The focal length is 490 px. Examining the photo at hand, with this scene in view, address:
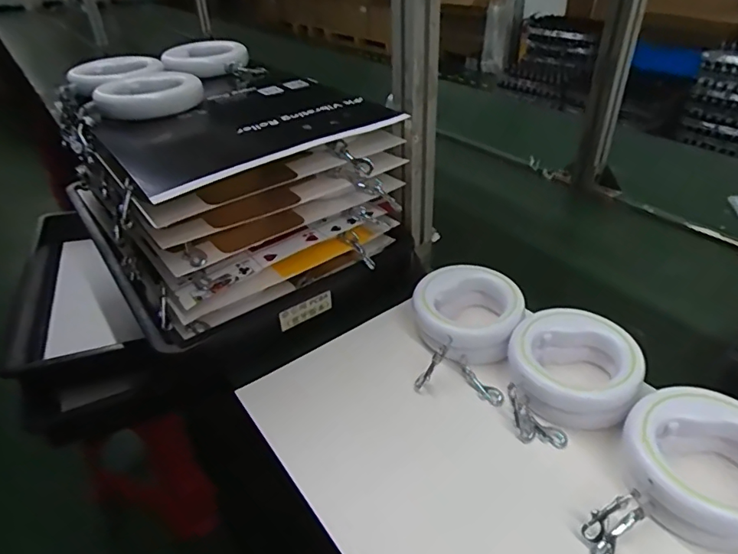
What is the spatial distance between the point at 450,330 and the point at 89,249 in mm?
1013

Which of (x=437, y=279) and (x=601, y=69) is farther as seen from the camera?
(x=601, y=69)

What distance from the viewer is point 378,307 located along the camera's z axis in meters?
0.71

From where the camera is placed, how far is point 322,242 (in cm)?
61.7

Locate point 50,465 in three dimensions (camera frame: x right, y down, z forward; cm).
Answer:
(-89.5, 53.1, 138.6)

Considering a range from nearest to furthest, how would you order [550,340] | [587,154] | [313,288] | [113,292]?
[550,340] < [313,288] < [587,154] < [113,292]

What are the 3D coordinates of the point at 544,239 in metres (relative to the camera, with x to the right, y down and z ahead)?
(0.367, -0.079, 1.028)

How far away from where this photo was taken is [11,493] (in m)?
1.38

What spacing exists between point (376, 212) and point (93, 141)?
0.38 m

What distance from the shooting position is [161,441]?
1.37m

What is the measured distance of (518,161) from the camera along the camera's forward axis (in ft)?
3.64

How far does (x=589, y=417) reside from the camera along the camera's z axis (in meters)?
0.50

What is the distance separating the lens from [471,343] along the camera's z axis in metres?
0.57

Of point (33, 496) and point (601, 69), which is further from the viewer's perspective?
point (33, 496)

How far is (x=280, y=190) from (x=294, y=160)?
38 mm

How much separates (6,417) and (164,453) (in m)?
0.49

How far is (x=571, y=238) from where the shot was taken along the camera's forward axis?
0.97 meters

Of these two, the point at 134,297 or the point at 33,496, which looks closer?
the point at 134,297

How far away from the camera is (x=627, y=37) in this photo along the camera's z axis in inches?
30.86

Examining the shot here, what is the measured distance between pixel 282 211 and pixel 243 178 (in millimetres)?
61

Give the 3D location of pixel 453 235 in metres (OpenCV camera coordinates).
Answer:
(0.209, -0.103, 1.219)

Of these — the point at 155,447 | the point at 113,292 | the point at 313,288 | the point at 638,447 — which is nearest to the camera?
the point at 638,447

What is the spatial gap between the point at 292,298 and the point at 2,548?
4.579 feet
